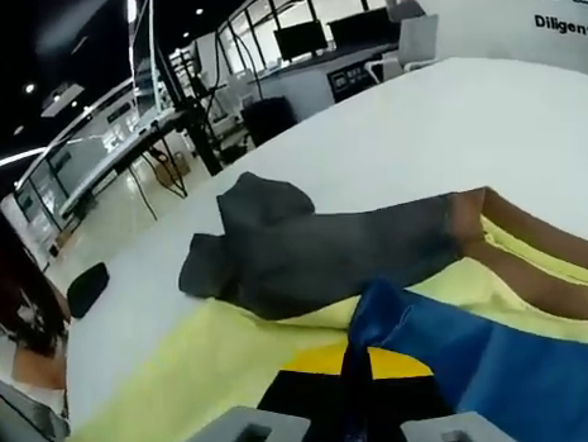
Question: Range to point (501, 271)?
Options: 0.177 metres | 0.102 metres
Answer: 0.102 metres

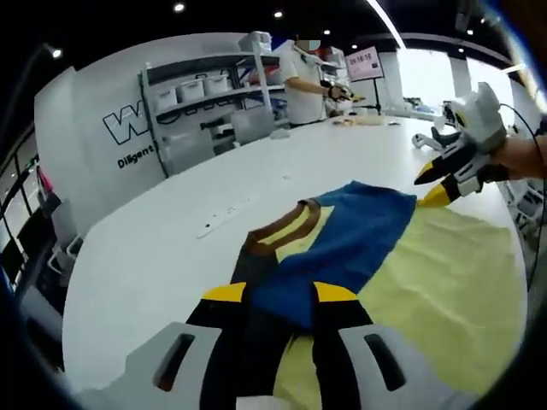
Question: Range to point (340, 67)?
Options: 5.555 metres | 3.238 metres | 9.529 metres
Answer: 3.238 metres

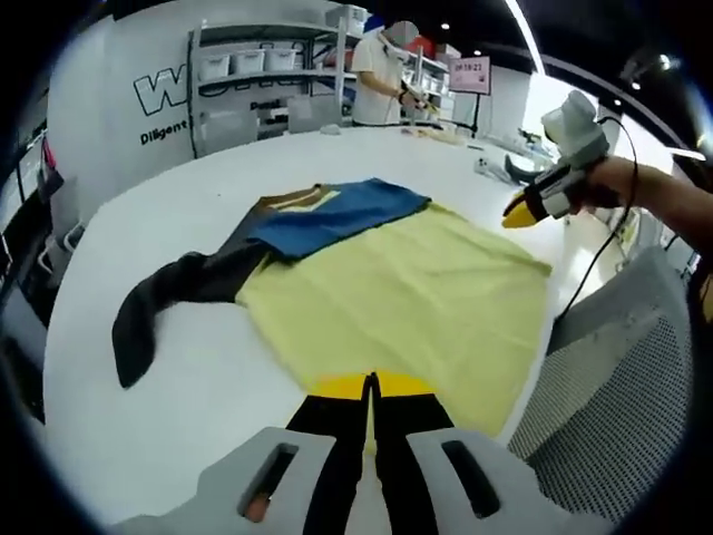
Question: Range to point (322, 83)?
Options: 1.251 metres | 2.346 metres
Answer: 2.346 metres

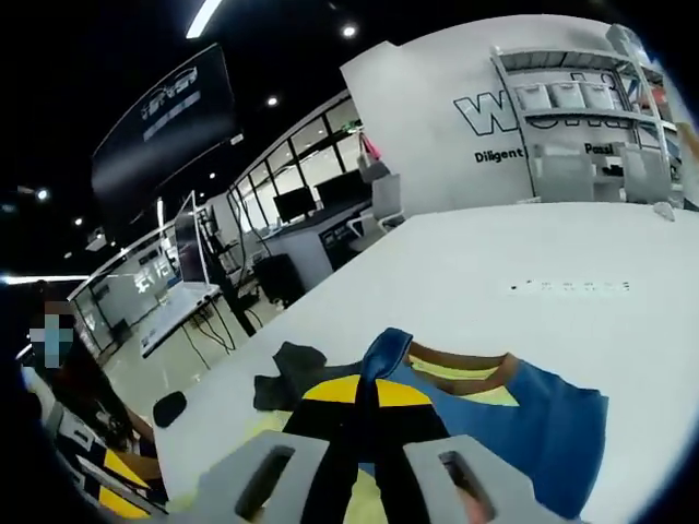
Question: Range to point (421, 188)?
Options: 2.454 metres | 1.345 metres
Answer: 2.454 metres

